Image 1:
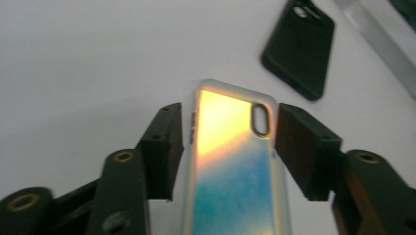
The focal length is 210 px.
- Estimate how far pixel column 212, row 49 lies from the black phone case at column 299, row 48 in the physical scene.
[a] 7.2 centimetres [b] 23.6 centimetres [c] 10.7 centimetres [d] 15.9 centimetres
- c
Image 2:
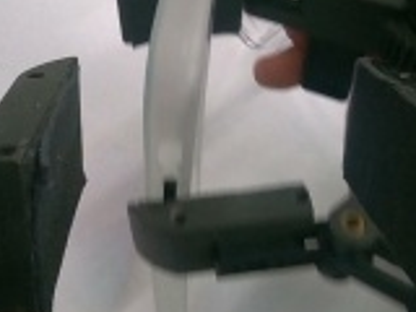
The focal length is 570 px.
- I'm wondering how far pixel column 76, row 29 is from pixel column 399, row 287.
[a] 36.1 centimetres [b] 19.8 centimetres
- b
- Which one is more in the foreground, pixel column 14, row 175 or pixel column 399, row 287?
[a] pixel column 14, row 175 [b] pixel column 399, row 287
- a
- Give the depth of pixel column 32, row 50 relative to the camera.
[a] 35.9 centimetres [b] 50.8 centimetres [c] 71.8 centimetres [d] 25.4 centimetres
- d
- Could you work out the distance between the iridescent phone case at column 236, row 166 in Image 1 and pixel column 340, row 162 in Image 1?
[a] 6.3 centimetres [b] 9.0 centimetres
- b
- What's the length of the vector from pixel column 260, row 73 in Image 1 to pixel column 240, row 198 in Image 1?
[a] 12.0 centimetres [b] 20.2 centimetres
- a
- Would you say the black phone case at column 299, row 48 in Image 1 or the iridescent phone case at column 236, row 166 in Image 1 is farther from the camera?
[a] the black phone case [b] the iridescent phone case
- a
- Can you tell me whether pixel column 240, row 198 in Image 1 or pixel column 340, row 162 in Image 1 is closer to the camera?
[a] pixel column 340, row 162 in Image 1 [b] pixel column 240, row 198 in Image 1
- a
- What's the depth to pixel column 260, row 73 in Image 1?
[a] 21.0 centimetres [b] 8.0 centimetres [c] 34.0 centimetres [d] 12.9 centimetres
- a
